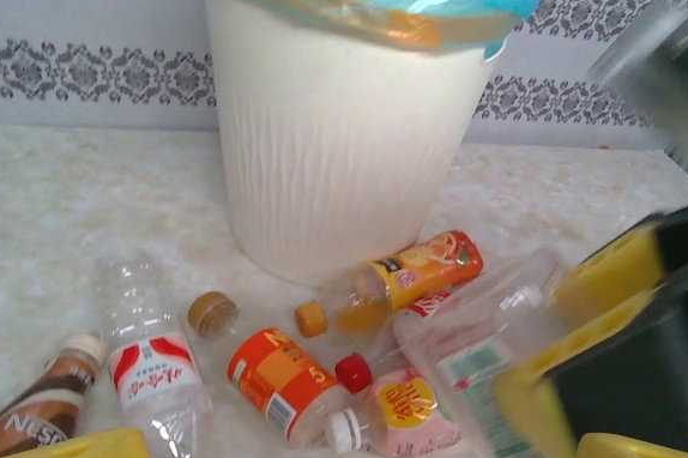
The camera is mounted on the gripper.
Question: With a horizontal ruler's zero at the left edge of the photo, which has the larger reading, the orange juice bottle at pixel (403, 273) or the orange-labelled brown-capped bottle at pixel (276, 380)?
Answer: the orange juice bottle

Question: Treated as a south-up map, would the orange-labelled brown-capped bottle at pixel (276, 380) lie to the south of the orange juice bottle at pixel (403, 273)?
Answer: no

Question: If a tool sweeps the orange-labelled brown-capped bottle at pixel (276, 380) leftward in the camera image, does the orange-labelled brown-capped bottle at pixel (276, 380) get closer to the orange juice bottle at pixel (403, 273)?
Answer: no

